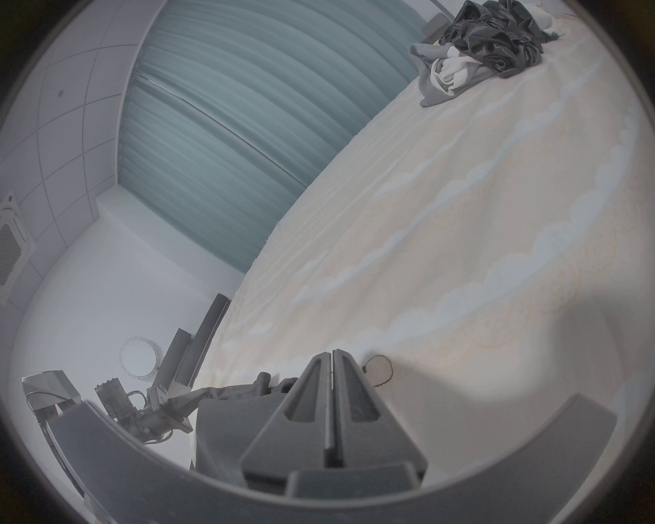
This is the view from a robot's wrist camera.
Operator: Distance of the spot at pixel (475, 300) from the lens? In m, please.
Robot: 0.064
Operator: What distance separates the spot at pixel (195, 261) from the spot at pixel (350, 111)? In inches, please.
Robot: 97.9
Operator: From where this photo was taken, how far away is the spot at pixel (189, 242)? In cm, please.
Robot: 210.2
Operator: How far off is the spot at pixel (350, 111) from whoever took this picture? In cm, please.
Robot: 107.3
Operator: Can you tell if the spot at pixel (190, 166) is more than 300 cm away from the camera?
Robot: no
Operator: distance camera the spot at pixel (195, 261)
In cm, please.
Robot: 208.5
